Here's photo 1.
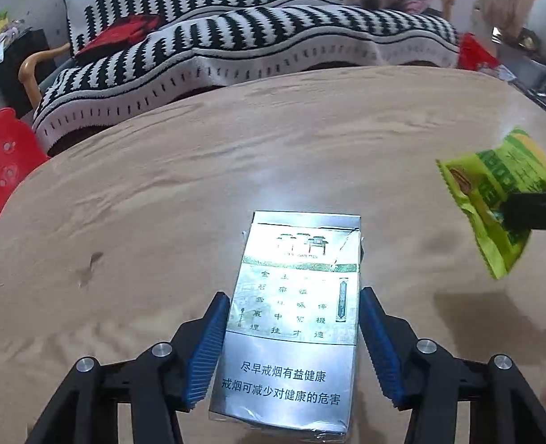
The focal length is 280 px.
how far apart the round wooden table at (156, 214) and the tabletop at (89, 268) ~88 millimetres.
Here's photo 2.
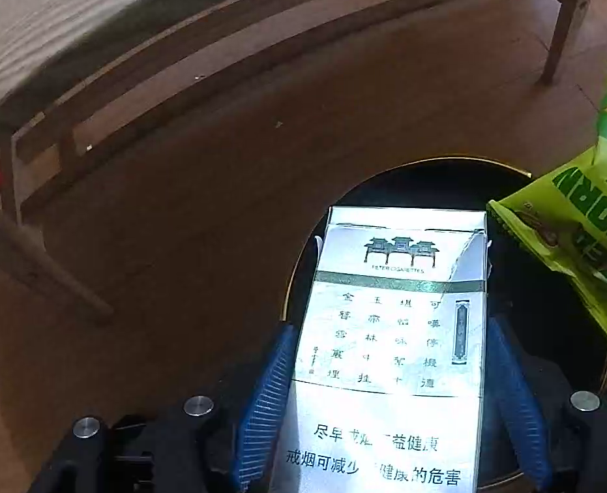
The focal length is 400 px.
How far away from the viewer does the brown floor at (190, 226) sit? ~569 millimetres.
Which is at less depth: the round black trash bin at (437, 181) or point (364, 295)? Point (364, 295).
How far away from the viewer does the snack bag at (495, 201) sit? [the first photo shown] ~112 millimetres.
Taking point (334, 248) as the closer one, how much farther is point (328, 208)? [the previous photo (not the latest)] ~110 millimetres.
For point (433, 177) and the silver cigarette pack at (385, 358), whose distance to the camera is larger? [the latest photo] Point (433, 177).
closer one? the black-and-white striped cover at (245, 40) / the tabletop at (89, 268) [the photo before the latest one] The tabletop.
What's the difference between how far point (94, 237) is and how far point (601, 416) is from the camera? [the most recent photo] ~530 millimetres.
